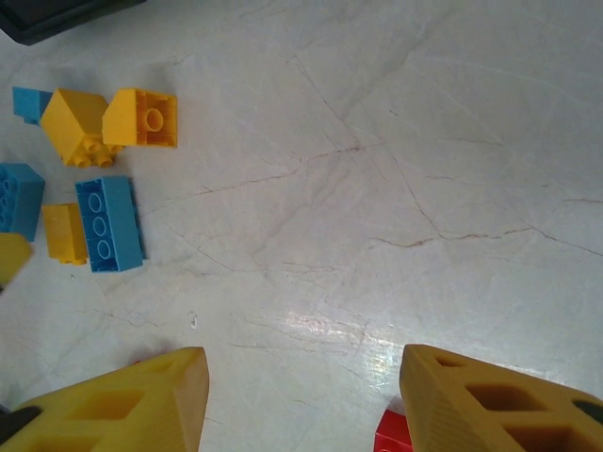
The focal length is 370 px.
Input: If the red lego at (392, 435) were pushed sideways until it fit snugly against the yellow brick at (72, 118), which way would it travel in the photo, right or left?
a. left
b. right
Output: a
Input: With a horizontal ruler's zero at the left edge of the photo, which has the smaller reading, the red lego at (392, 435) or the yellow brick at (72, 118)?
a. the red lego
b. the yellow brick
Output: b
Input: If a spotlight crossed the photo starting at the left edge, would it light the yellow lego at (138, 118) before or after lighting the centre?
a. before
b. after
Output: a
Input: Was the camera aimed too far right to have the adjoining black bin at (30, 21) centred?
a. yes
b. no
Output: a
